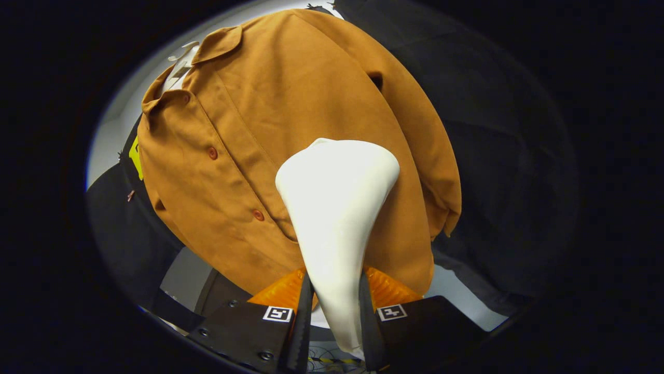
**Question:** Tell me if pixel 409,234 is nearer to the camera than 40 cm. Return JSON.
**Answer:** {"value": true}

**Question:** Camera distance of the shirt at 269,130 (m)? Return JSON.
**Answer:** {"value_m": 0.130}

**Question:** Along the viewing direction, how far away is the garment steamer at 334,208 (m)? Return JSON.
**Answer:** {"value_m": 0.121}

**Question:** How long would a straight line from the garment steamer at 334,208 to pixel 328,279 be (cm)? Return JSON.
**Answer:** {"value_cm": 5.9}

